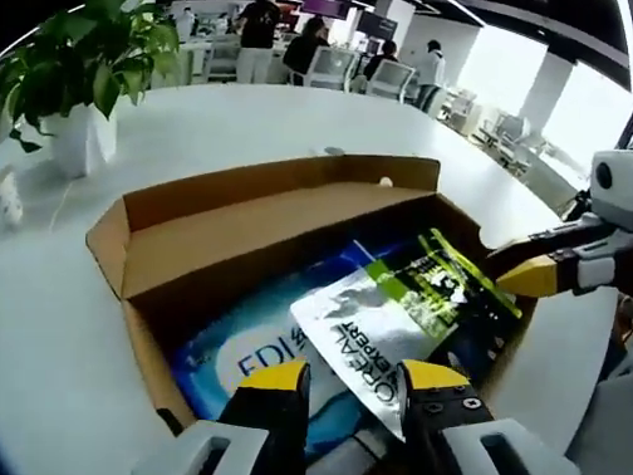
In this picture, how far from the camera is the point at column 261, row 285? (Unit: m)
The camera is 0.181 m from the point at column 261, row 285.
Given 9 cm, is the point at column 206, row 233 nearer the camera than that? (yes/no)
No.
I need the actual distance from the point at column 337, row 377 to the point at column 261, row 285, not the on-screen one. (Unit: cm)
Roughly 8.0 cm in a straight line.
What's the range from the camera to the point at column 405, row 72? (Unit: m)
I'd say 2.568 m.
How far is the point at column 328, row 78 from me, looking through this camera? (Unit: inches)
It's roughly 94.0 in from the lens.
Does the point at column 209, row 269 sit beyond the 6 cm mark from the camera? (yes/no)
Yes.
